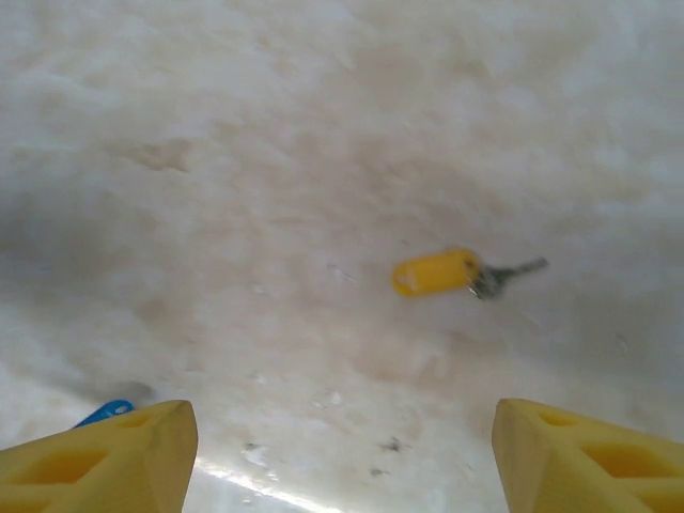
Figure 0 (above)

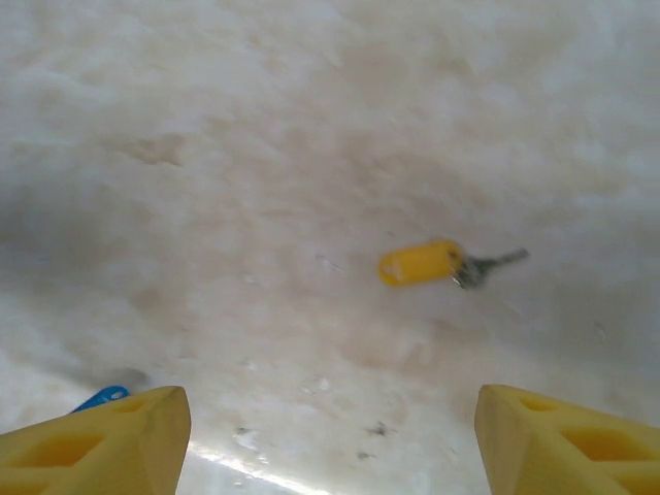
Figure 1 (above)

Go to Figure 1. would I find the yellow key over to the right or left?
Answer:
right
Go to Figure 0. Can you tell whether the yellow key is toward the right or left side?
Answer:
right
